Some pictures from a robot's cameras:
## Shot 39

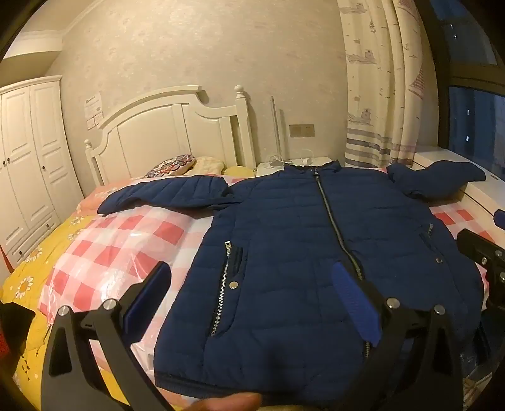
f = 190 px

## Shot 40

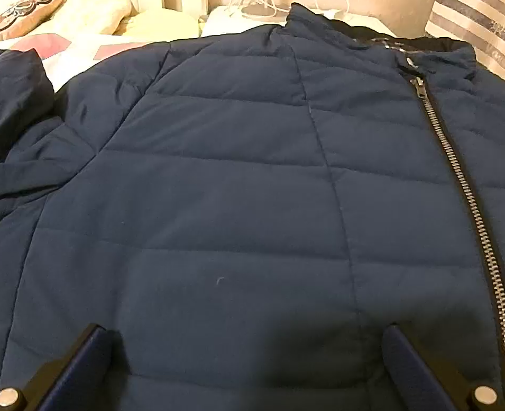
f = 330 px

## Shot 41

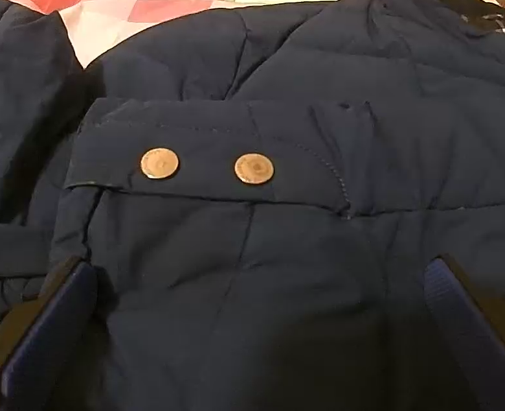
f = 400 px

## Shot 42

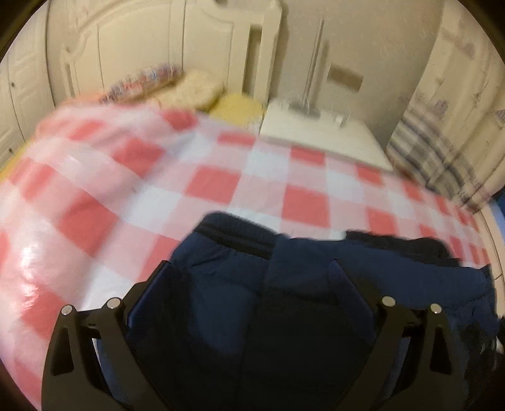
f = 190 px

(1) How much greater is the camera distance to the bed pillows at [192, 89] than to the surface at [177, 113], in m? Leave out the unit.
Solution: 0.359
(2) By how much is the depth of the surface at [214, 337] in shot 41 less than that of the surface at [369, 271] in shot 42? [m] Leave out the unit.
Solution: 0.024
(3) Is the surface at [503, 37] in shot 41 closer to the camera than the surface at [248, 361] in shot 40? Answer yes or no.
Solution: no
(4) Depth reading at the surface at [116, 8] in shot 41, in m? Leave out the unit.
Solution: 0.261
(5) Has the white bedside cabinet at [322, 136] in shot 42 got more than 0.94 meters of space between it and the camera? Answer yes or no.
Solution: no
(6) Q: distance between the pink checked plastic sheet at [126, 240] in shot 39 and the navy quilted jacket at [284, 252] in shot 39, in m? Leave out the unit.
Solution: 0.332
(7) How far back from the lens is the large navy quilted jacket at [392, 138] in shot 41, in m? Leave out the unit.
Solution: 0.147
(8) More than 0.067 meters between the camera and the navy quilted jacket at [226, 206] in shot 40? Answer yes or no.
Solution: yes
